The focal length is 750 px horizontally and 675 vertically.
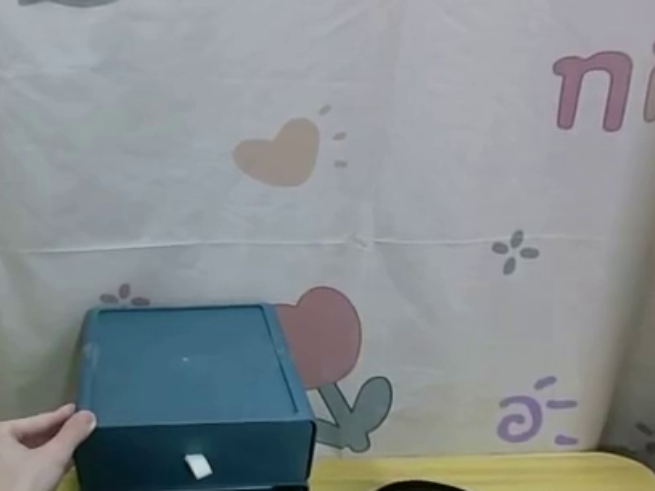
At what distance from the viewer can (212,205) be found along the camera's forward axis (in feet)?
2.321

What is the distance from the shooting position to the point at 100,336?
0.665 metres

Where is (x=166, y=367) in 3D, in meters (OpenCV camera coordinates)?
(-0.134, 0.115, 0.618)

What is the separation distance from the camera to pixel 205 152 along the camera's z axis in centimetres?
68.6

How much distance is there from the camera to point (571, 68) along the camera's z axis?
0.732 metres

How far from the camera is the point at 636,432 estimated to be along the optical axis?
3.249 ft

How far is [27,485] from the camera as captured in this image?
0.439 m

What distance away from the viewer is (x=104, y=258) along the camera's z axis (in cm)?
69.7

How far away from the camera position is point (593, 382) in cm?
89.7

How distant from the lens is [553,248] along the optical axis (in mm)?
813
